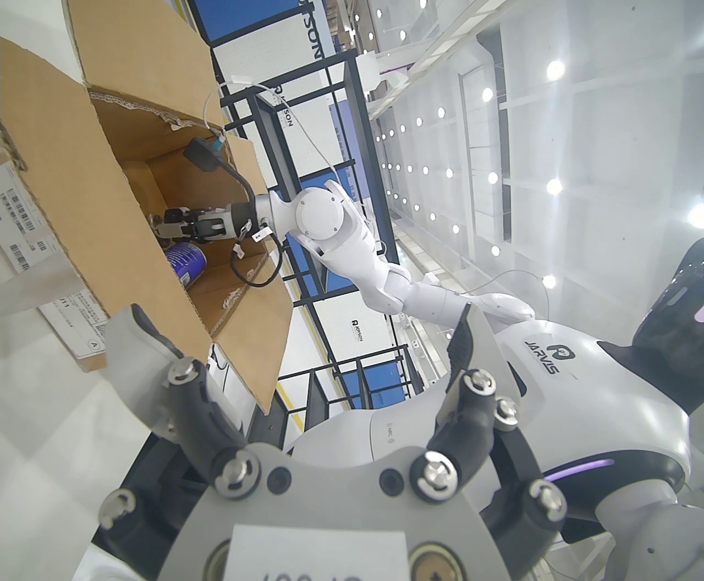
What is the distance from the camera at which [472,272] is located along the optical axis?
6098 mm

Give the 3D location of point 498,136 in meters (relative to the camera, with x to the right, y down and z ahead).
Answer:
(3.002, -2.939, 4.701)

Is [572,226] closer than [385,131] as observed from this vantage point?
Yes

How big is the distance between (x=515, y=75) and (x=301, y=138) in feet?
13.52

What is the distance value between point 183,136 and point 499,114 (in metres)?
6.03

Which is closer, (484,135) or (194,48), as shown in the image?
(194,48)

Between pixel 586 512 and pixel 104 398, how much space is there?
588mm

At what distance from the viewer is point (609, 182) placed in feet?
11.62

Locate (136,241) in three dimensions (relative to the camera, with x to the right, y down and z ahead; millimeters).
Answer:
(-142, -38, 182)

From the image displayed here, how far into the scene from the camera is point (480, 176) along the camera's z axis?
5.21 m

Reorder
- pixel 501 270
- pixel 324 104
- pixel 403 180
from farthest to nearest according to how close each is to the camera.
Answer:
pixel 403 180 > pixel 501 270 > pixel 324 104

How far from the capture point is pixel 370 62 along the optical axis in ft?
13.87

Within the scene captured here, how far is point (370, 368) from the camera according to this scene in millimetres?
3024

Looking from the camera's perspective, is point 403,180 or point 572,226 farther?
point 403,180

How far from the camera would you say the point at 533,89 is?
3928mm

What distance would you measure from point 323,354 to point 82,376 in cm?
362.2

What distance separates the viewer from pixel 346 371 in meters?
3.54

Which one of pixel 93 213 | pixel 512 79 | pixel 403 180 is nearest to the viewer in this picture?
pixel 93 213

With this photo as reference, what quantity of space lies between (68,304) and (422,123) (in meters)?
7.25

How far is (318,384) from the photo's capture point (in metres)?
1.85

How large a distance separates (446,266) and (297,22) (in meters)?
5.69

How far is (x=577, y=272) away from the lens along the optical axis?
4.34 meters

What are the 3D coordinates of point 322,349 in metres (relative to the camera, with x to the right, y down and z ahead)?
(-0.202, 0.778, 3.782)
